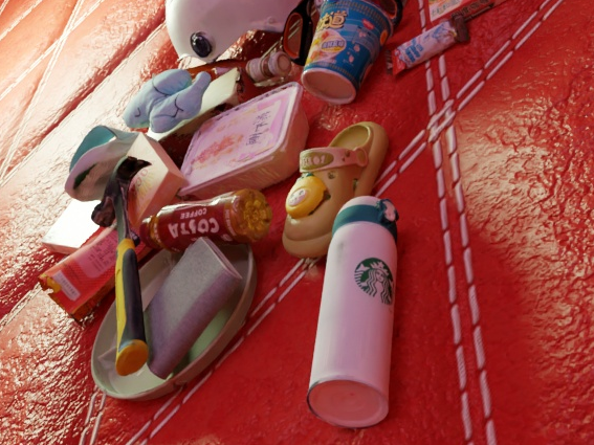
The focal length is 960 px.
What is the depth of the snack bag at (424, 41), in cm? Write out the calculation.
Opposite edges: (390, 64), (467, 25)
Real size parallel to the image plane: about 10.2 cm
Size in pixels = sqrt((467 - 390)^2 + (64 - 25)^2) = 86 px
Depth = focal length * real size / size in pixels = 960 * 10.2 / 86 = 113.9 cm
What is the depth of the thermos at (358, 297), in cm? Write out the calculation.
Opposite edges: (360, 196), (346, 427)
Real size parallel to the image plane: about 20.6 cm
Size in pixels = sqrt((360 - 346)^2 + (427 - 196)^2) = 231 px
Depth = focal length * real size / size in pixels = 960 * 20.6 / 231 = 85.6 cm
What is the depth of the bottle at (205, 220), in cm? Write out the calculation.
Opposite edges: (139, 230), (273, 216)
Real size parallel to the image plane: about 15.0 cm
Size in pixels = sqrt((273 - 139)^2 + (230 - 216)^2) = 135 px
Depth = focal length * real size / size in pixels = 960 * 15.0 / 135 = 106.7 cm
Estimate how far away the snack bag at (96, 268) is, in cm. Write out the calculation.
Opposite edges: (69, 316), (147, 244)
Real size parallel to the image plane: about 13.7 cm
Size in pixels = sqrt((147 - 69)^2 + (316 - 244)^2) = 106 px
Depth = focal length * real size / size in pixels = 960 * 13.7 / 106 = 124.1 cm
